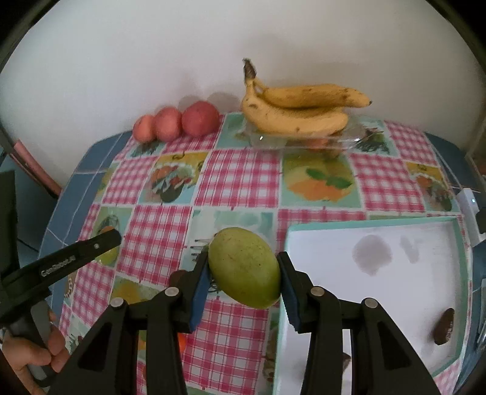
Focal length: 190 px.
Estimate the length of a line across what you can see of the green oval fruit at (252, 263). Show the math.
Real size: about 3.4 cm
Edge pixels: (217, 283), (273, 252)
Size in pixels = sqrt((273 - 217)^2 + (283 - 252)^2) = 64 px
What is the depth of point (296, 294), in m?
0.071
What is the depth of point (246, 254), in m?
0.089
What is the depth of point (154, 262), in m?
0.231
